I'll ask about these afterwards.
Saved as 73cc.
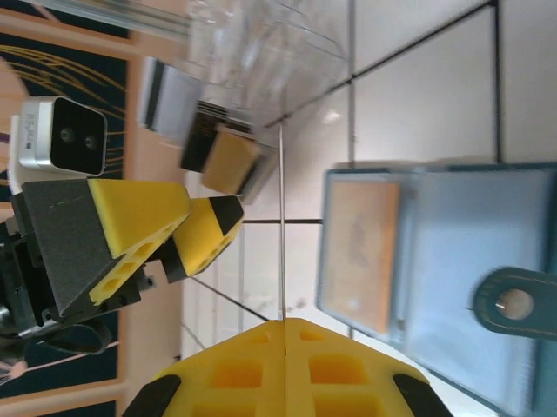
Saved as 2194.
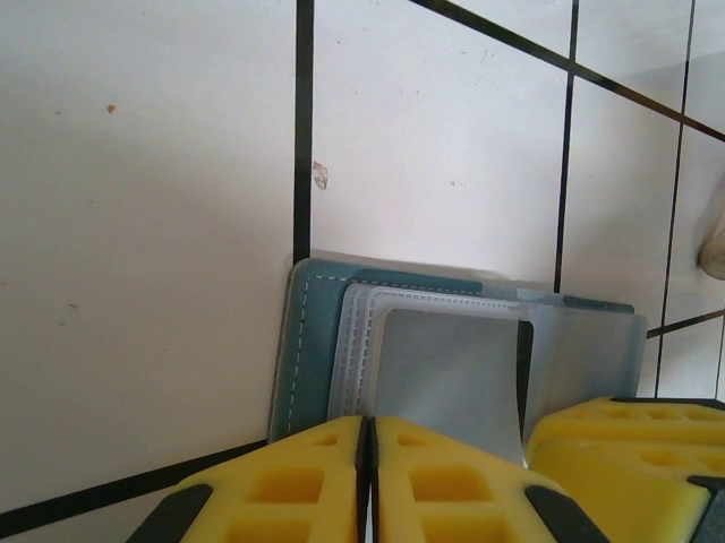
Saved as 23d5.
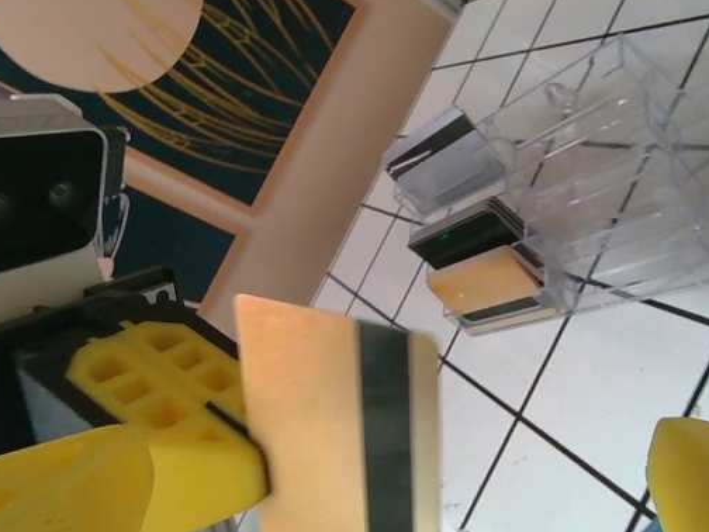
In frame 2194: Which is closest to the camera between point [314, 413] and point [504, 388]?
point [314, 413]
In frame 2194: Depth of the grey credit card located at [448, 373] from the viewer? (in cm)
~11.1 centimetres
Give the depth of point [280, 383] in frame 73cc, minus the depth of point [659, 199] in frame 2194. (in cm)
-13.9 centimetres
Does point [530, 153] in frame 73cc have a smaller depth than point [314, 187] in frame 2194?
no
